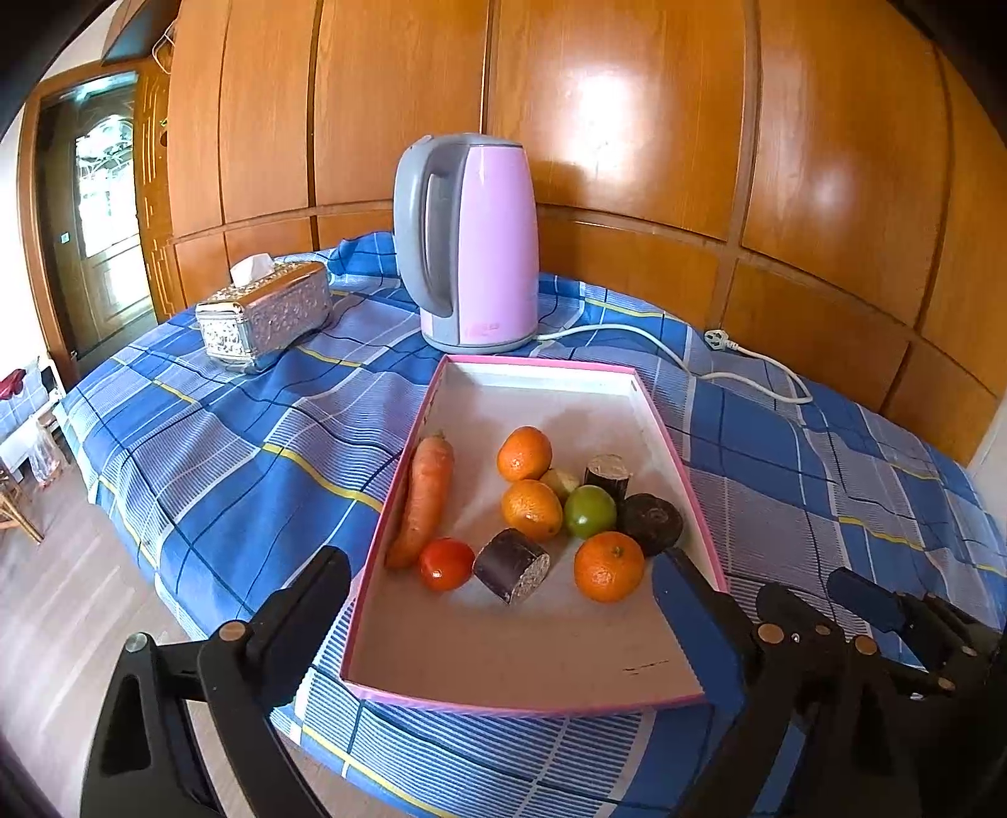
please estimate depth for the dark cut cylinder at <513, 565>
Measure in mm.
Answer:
179
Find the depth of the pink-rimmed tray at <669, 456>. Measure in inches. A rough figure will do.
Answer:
10
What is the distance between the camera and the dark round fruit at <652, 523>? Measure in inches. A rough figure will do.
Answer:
8
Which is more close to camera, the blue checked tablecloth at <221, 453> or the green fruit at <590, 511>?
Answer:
green fruit
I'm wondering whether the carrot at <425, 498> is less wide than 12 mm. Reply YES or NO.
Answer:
NO
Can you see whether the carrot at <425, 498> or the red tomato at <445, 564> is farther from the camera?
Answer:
carrot
